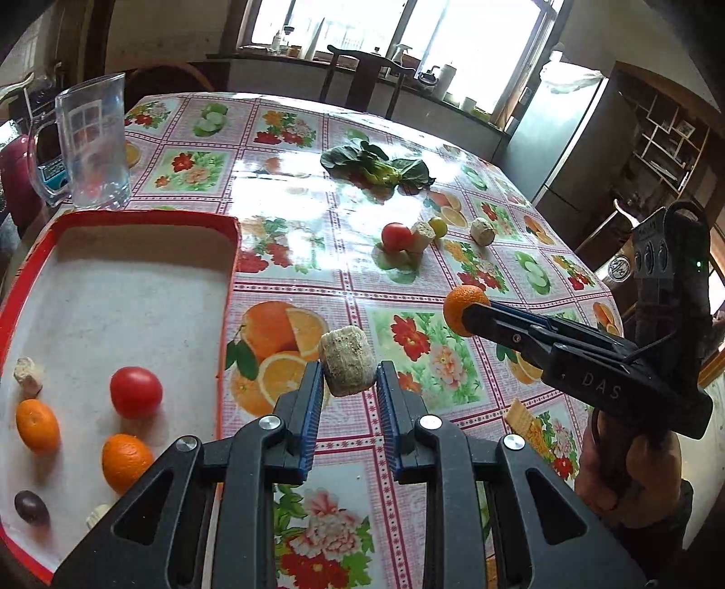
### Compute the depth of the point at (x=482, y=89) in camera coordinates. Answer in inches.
51 inches.

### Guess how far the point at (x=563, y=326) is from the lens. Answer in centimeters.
15 centimeters.

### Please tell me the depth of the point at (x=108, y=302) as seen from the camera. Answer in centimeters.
16 centimeters.

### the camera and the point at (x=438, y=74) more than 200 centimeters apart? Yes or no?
No.

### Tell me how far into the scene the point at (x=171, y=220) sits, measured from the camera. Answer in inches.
8 inches.

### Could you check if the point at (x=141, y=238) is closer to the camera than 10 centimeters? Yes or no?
No.

